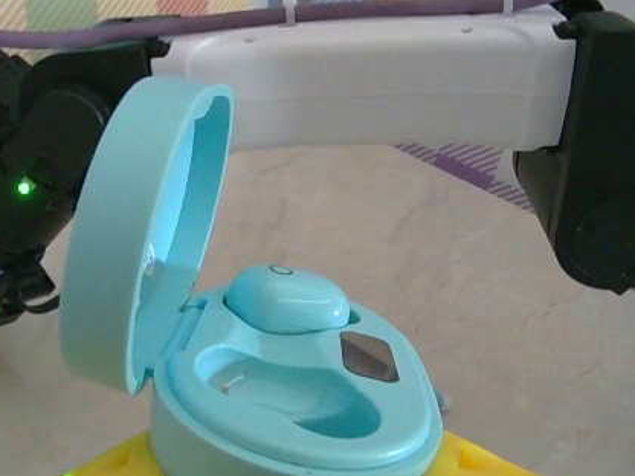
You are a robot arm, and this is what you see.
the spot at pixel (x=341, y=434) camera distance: 0.077 m.
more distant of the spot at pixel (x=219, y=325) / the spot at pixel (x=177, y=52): The spot at pixel (x=177, y=52).
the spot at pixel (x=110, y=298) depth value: 0.066 m.
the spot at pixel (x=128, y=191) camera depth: 0.066 m.
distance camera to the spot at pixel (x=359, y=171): 0.756 m.
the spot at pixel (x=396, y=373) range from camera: 0.087 m.
